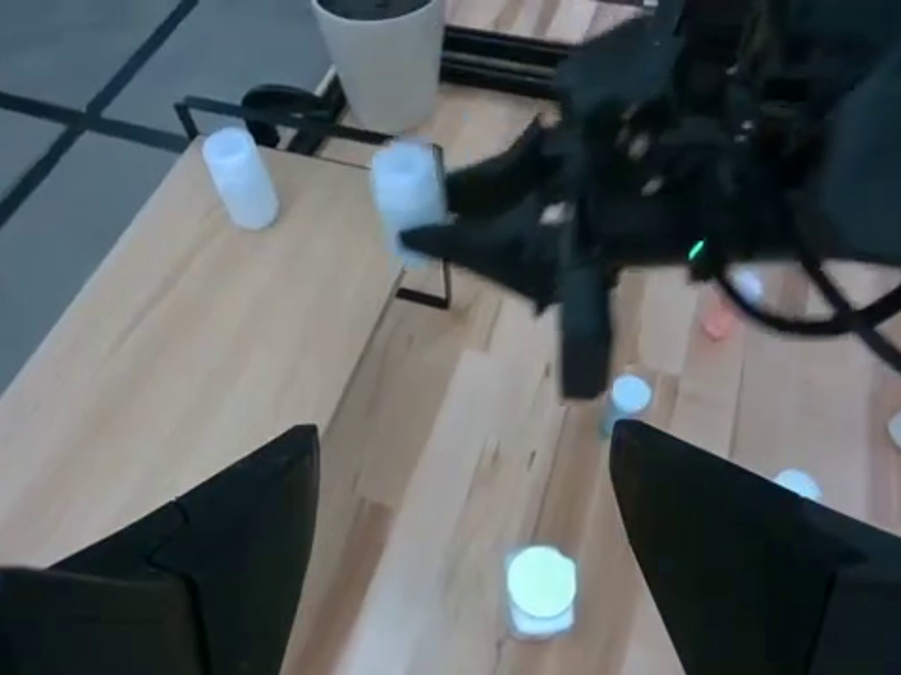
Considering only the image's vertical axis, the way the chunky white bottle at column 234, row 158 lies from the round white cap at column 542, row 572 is up.
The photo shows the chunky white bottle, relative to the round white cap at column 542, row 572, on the left.
